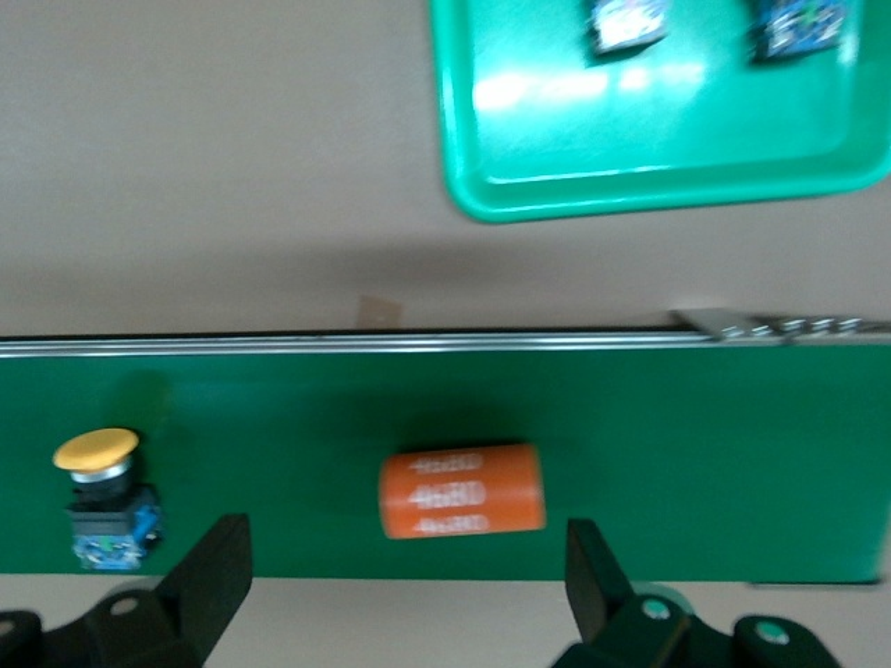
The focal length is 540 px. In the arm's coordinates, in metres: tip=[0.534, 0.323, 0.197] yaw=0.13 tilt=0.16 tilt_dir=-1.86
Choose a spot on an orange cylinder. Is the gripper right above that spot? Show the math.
Orange cylinder: pixel (462, 490)
Where the gripper would land: (442, 383)
Offset right in the picture ≈ 0.013 m
Offset up in the picture ≈ -0.049 m
Picture right, in the arm's axes = (cos(yaw), sin(yaw)) = (cos(0.13), sin(0.13)) = (0.992, 0.130)
Picture up, in the arm's axes = (-sin(yaw), cos(yaw)) = (-0.130, 0.992)
Move = offset right × picture right + offset up × picture up = 0.013 × (0.992, 0.130) + (-0.049) × (-0.130, 0.992) = (0.019, -0.047) m
Goal = tip + move = (0.534, 0.323) + (0.019, -0.047) = (0.553, 0.276) m
Length of the move = √(0.019² + (-0.047)²) = 0.051 m
Lined up (within 0.02 m)? 0.051 ≥ 0.02, so no
